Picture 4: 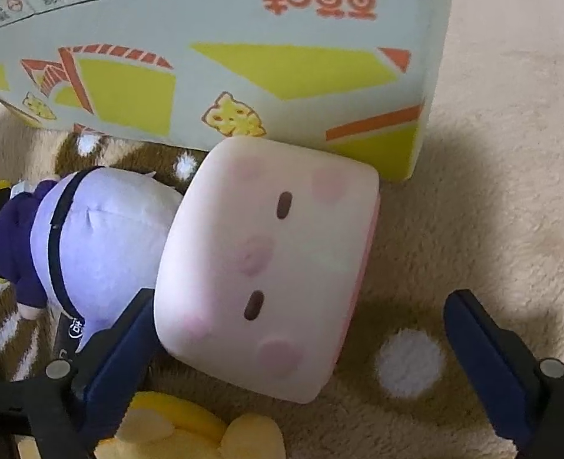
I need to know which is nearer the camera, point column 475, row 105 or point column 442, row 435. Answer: Between point column 475, row 105 and point column 442, row 435, the lens is nearest to point column 442, row 435.
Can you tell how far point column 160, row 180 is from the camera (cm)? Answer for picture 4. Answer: Point column 160, row 180 is at a depth of 16.7 cm.
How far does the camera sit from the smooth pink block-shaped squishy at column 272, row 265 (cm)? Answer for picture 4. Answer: The smooth pink block-shaped squishy at column 272, row 265 appears at a camera distance of 8.7 cm.
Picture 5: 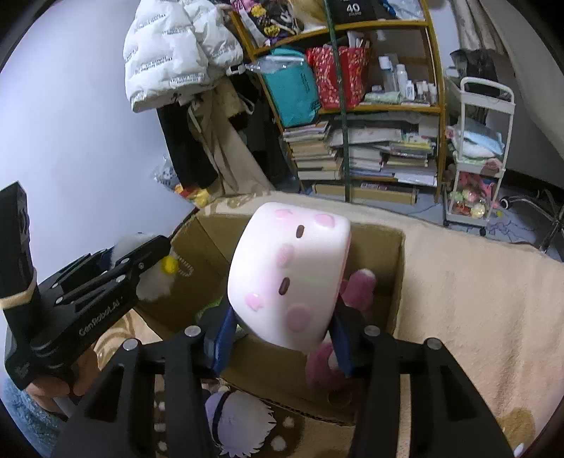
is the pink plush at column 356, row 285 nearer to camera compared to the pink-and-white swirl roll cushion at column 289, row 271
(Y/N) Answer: N.
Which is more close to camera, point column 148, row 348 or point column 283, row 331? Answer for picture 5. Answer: Looking at point column 148, row 348 and point column 283, row 331, what sits nearer the lens is point column 148, row 348.
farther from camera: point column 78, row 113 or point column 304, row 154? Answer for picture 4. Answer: Of point column 78, row 113 and point column 304, row 154, the camera is farther from point column 78, row 113.
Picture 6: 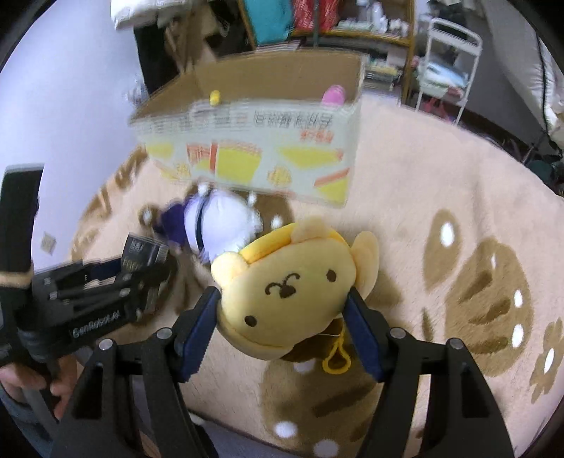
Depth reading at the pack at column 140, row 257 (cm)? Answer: The estimated depth of the pack at column 140, row 257 from the camera is 16.5 cm.
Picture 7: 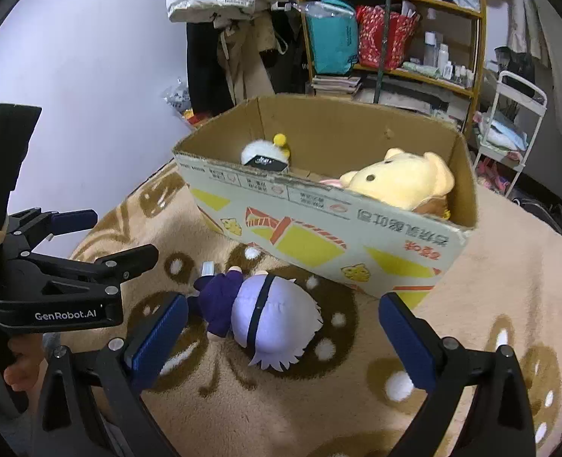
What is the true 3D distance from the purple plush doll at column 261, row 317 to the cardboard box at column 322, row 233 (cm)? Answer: The cardboard box at column 322, row 233 lies at a distance from the purple plush doll at column 261, row 317 of about 7.3 cm.
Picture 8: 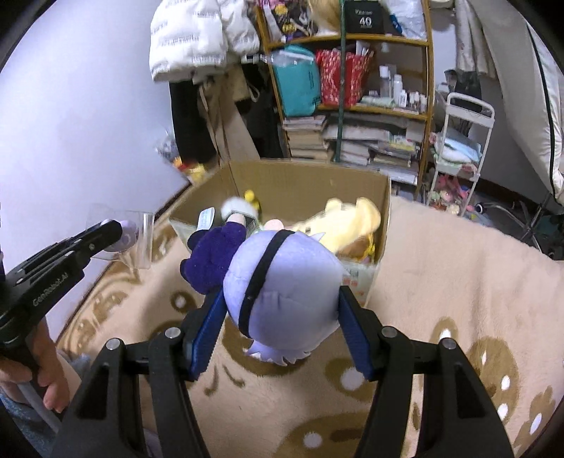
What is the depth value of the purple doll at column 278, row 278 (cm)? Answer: From the viewpoint of this photo, the purple doll at column 278, row 278 is 9.7 cm away.
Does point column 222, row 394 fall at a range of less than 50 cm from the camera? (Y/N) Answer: Y.
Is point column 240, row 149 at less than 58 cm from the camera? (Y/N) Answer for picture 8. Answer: N.
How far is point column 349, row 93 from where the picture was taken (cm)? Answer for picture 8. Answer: Measured from the camera, point column 349, row 93 is 71.7 cm away.
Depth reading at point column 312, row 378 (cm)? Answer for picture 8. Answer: The distance between the lens and point column 312, row 378 is 19.9 cm.
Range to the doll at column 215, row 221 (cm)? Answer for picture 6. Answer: The z-distance from the camera to the doll at column 215, row 221 is 18.1 cm.
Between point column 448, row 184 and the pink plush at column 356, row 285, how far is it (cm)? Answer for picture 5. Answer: The real-world distance between the pink plush at column 356, row 285 and point column 448, row 184 is approximately 86.8 cm.
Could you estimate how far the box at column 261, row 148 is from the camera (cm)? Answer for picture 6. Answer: Seen from the camera, the box at column 261, row 148 lies at a depth of 17.2 cm.
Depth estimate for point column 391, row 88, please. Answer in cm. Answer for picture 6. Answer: Point column 391, row 88 is at a depth of 71.6 cm.
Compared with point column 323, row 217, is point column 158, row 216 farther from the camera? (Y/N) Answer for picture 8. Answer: Y.
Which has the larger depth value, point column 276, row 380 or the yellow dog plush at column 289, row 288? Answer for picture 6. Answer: Comparing the yellow dog plush at column 289, row 288 and point column 276, row 380, the more distant object is point column 276, row 380.
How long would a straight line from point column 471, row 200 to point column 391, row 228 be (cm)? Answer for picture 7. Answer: From point column 471, row 200 to point column 391, row 228 it is 6.2 cm.
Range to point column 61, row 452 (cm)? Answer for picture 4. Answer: Point column 61, row 452 is at a depth of 5.0 cm.
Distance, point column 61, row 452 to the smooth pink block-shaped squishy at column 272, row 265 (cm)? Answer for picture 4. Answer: The direct distance between point column 61, row 452 and the smooth pink block-shaped squishy at column 272, row 265 works out to 6.4 cm.
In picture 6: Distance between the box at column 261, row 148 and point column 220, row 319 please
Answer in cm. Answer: The estimated distance from point column 220, row 319 to the box at column 261, row 148 is 13.6 cm.
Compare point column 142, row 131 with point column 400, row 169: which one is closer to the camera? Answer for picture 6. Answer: Of point column 142, row 131 and point column 400, row 169, the shallower in depth is point column 142, row 131.
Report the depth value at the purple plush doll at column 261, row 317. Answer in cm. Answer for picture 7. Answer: The distance between the camera and the purple plush doll at column 261, row 317 comes out to 15.6 cm.
